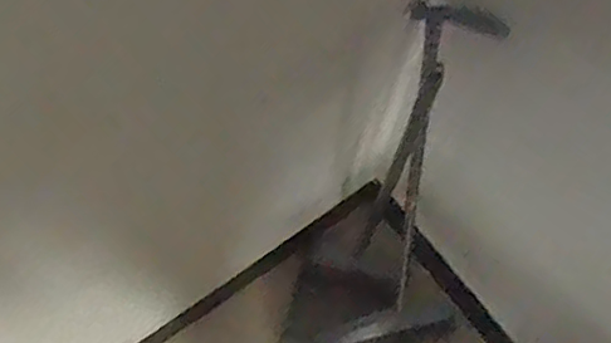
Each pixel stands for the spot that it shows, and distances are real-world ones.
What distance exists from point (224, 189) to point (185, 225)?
9.5cm

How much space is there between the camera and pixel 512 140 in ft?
2.91

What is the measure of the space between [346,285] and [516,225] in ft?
1.40

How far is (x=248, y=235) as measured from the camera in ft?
3.94

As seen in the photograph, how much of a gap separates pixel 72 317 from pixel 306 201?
42.9 centimetres

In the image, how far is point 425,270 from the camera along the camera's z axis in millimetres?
1316

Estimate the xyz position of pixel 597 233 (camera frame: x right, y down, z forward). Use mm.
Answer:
(368, 78, 883)

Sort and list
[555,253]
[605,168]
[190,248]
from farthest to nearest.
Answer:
[190,248]
[555,253]
[605,168]

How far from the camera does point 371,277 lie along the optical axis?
4.461ft

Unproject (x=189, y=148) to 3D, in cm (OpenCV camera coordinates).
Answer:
(-18.3, -3.6, 110.3)

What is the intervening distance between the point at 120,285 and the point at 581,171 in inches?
29.39

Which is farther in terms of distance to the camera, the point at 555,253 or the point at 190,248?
the point at 190,248

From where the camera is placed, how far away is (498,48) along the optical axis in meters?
0.78

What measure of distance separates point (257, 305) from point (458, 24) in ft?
2.16

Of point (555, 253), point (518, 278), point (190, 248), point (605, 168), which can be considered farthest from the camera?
point (190, 248)

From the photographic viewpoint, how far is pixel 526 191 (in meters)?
0.93

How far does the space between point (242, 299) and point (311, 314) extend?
5.06 inches

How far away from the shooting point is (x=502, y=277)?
109.6 cm

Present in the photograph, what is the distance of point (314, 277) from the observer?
1289mm

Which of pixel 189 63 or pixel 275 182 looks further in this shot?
pixel 275 182

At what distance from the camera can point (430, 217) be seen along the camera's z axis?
3.928 ft

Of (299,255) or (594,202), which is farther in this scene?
(299,255)

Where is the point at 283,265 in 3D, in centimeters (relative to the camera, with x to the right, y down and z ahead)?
(-3.9, 16.9, 125.7)
